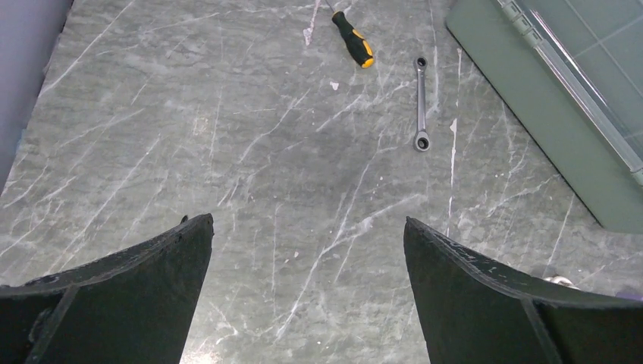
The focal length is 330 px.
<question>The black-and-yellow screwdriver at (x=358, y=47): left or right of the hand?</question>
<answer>right</answer>
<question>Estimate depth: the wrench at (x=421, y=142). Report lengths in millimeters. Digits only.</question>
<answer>442</answer>
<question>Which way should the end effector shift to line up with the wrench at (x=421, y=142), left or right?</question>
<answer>right</answer>
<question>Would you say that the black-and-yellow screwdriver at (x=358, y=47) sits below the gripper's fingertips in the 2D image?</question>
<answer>no</answer>
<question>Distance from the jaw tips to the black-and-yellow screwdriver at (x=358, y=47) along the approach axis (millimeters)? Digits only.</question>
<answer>325</answer>
